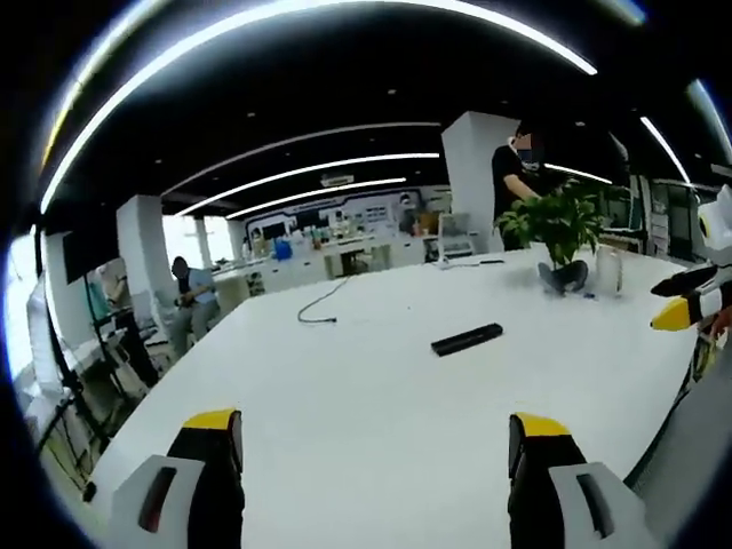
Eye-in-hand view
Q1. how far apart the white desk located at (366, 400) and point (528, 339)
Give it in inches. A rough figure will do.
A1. Approximately 12 inches.

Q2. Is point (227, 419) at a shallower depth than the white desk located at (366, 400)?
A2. yes

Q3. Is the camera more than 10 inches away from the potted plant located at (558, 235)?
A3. yes

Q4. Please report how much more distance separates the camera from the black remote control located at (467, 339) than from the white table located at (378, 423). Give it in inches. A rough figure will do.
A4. 6 inches more distance.

